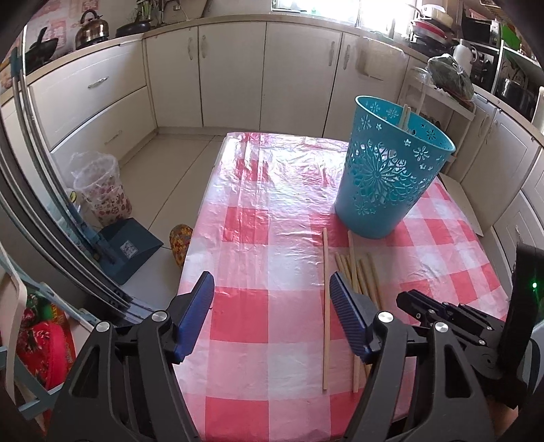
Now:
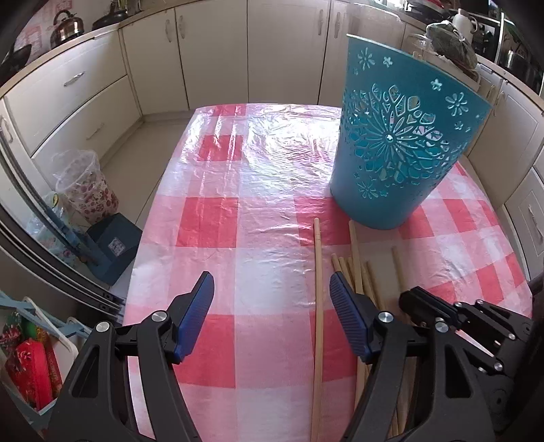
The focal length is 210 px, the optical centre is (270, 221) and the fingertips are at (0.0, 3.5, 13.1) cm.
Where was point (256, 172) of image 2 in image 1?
[280, 192]
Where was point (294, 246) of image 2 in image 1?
[309, 246]
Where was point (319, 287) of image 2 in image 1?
[327, 274]
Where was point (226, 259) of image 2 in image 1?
[261, 252]
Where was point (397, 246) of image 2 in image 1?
[383, 251]
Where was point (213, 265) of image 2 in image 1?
[251, 256]
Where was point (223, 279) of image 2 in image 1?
[260, 266]
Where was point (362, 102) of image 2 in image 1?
[361, 150]
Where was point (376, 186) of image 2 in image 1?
[367, 206]
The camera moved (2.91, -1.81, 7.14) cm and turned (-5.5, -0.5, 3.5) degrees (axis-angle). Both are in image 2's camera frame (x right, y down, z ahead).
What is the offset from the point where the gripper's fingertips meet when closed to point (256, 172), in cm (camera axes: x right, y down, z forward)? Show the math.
Match in image 1: (280, 192)
Lens distortion: small
Corrected for the turn = (280, 192) rotated by (5.5, 0.5, -3.5) degrees = (280, 170)
Parallax in x = 280 - 256 = 24 px
Pixels from centre = 280 - 270 = 10 px
Depth = (focal length * move right - pixels from centre * move ahead) / parallax = (210 * 2.91 - 10 * 7.14) / 24 = (611.1 - 71.4) / 24 = 539.7 / 24 = 22.5 cm
Right of the camera = (x - centre x) * depth / focal length = (256 - 270) * 22.5 / 210 = -1.5 cm
Down from the camera = (y - centre y) * depth / focal length = (172 - 221) * 22.5 / 210 = -5.2 cm
From the fingertips = (right, down, depth) - fingertips = (-1.5, -5.2, 22.5) - (0.0, 3.5, 13.1) = (-1.5, -8.7, 9.4) cm
Would closing now pinch that exact spot? no
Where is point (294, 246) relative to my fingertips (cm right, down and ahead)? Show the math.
Match in image 1: (309, 246)
Lens distortion: small
Corrected for the turn = (309, 246) rotated by (5.5, 0.5, -3.5) degrees = (311, 223)
Parallax in y = 223 - 246 = -23 px
Pixels from centre = 223 - 221 = 2 px
Depth = (focal length * move down - pixels from centre * move ahead) / parallax = (210 * (-1.81) - 2 * 7.14) / (-23) = (-380.1 - 14.28) / (-23) = -394.38 / (-23) = 17.1 cm
Right of the camera = (x - centre x) * depth / focal length = (294 - 270) * 17.1 / 210 = 2.0 cm
Down from the camera = (y - centre y) * depth / focal length = (246 - 221) * 17.1 / 210 = 2.0 cm
From the fingertips = (right, down, depth) - fingertips = (2.0, 2.0, 17.1) - (0.0, 3.5, 13.1) = (2.0, -1.5, 4.0) cm
Would closing now pinch that exact spot? no
